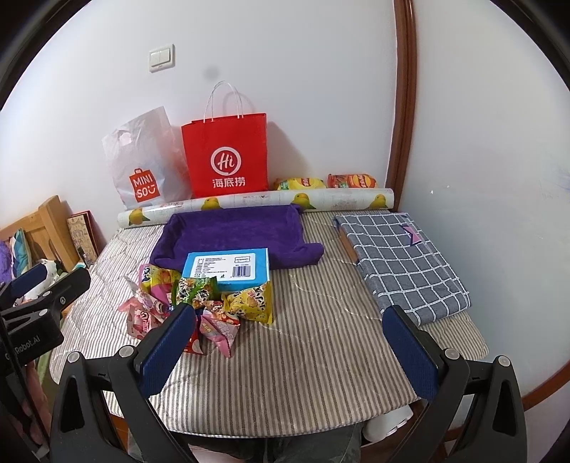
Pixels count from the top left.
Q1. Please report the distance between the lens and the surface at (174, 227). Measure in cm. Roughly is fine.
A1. 52

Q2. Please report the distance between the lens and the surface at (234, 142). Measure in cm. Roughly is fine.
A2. 52

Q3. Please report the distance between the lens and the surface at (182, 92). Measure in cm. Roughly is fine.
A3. 50

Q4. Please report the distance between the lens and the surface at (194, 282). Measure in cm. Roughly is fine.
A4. 30

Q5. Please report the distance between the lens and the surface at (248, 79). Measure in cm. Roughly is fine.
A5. 52

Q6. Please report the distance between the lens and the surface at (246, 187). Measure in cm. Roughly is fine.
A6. 61

